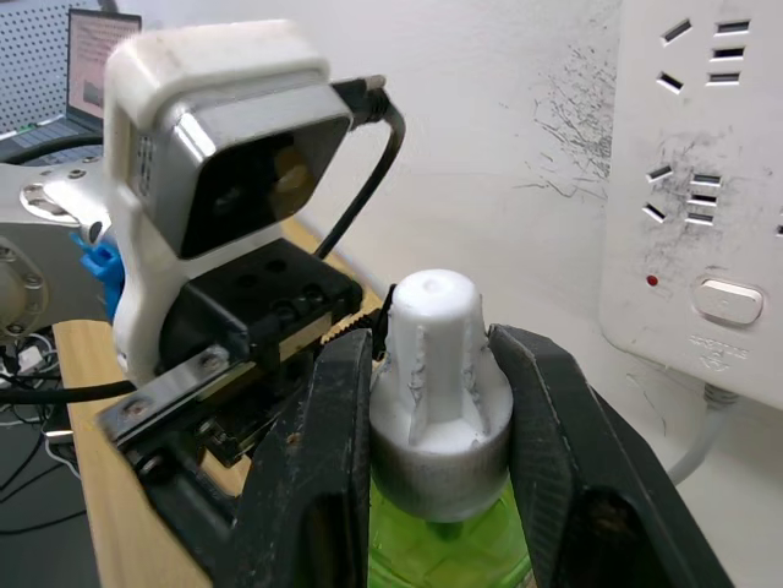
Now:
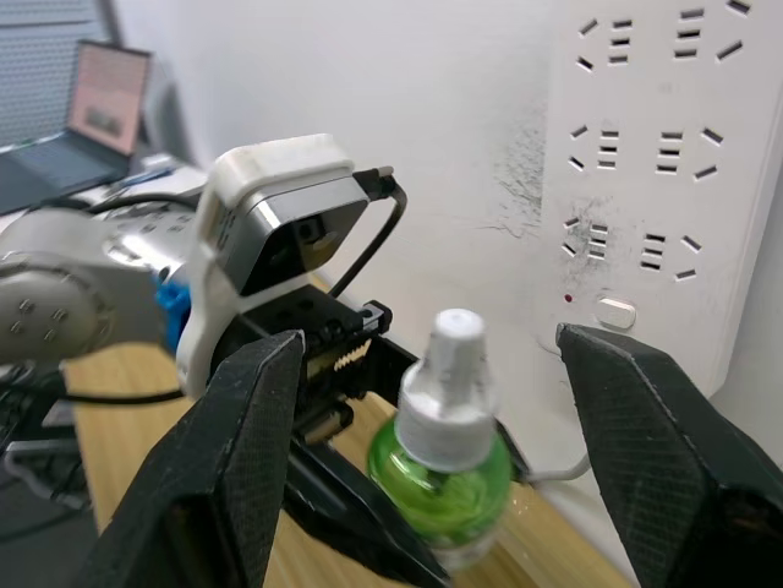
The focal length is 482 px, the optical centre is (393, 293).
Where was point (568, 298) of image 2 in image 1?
[651, 280]
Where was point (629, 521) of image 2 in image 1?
on the gripper
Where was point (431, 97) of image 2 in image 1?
[448, 22]
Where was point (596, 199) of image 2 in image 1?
[702, 134]
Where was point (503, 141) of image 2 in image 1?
[546, 70]
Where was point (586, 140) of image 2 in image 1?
[689, 43]
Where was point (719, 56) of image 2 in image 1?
out of view
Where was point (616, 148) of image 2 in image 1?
[741, 50]
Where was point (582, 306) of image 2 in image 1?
[675, 292]
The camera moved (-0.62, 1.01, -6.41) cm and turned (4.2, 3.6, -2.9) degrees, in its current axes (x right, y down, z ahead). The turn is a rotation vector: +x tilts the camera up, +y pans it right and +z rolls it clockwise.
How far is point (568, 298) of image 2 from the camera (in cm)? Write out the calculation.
Same point in image 1: (651, 280)
Lens distortion: small
With the camera's turn undone = (651, 280) rotated by (-4.2, -3.6, 2.9) degrees = (613, 327)
Parallax in x = 613 - 568 = 45 px
Pixels from centre = 613 - 393 = 220 px
Depth = (focal length * move right - pixels from centre * move ahead) / parallax = (482 * (-0.62) - 220 * (-6.41)) / 45 = (-298.84 - (-1410.2)) / 45 = 1111.36 / 45 = 24.7 cm
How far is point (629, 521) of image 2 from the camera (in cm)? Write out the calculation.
Same point in image 1: it moves with the camera, so can't triangulate
Depth by eye ~ 7.6 cm
